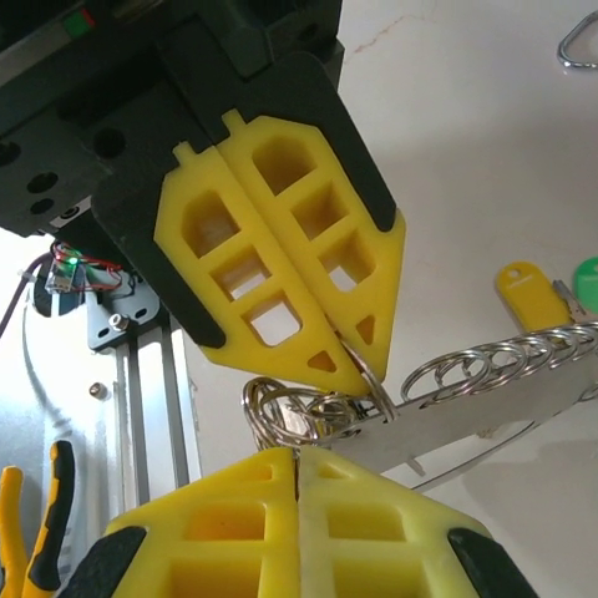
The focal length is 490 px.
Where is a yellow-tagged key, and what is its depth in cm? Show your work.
Location: (526, 292)
Opposite edges: (513, 312), (551, 285)
Apparent span = √((551 - 513)² + (312 - 285)²) = 47 px
True span ≈ 2.2 cm
Depth = focal length · true span / apparent span = 490 · 2.2 / 47 = 22.9 cm
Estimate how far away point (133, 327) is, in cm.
35.1
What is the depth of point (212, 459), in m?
0.287
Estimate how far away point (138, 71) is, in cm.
9.6
